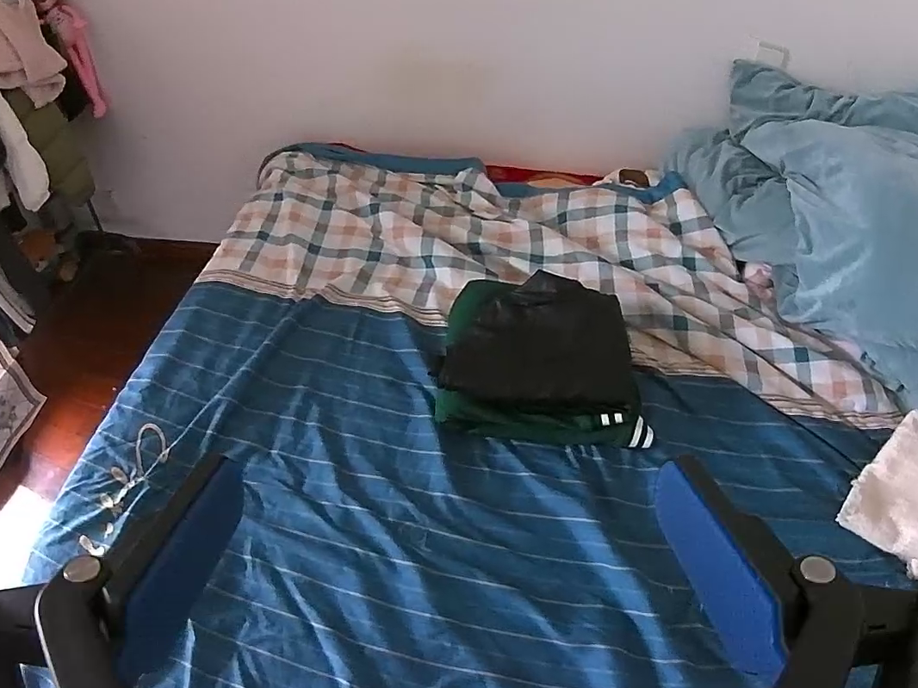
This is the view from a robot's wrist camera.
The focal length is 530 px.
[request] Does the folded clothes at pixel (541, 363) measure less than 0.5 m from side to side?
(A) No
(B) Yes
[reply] (B) Yes
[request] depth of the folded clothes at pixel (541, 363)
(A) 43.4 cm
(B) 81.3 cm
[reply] (B) 81.3 cm
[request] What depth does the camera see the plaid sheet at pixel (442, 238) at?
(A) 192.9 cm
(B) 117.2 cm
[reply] (B) 117.2 cm
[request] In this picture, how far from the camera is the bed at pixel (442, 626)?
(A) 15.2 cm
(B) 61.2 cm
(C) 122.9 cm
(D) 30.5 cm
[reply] (B) 61.2 cm
